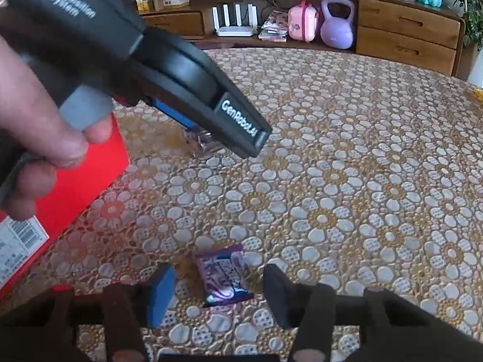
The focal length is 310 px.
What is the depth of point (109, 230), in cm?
21.1
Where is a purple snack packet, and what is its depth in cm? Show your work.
Position in the image: (225, 279)
Opposite edges: (202, 281), (246, 272)
Size in pixels = √((246 - 202)² + (281 - 272)²) = 45 px
True size ≈ 2.5 cm
Depth = focal length × true size / size in pixels = 310 × 2.5 / 45 = 17.2 cm
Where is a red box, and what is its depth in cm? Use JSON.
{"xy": [91, 181], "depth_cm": 22.7}
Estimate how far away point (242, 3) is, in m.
1.517
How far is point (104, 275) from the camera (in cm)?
18.4
